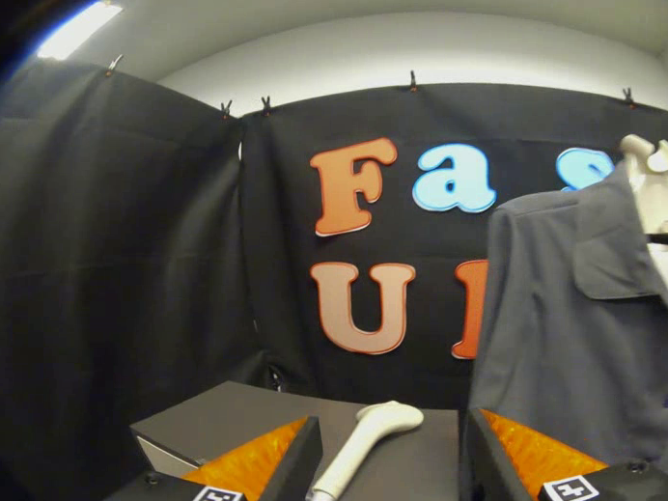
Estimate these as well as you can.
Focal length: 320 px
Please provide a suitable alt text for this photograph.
A gripper with orange fingers faces a grey garment and a pale curved object, before a black curtain decorated with large letters.

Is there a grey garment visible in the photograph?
Yes, a grey garment is visible on the right side.

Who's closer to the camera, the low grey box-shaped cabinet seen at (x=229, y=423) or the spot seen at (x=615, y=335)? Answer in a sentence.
In the depth comparison of the low grey box-shaped cabinet seen at (x=229, y=423) and the spot seen at (x=615, y=335), the closer one is the spot seen at (x=615, y=335).

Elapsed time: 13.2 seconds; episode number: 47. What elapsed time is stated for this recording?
13.2 seconds

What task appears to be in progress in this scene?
Handling or hanging a piece of clothing

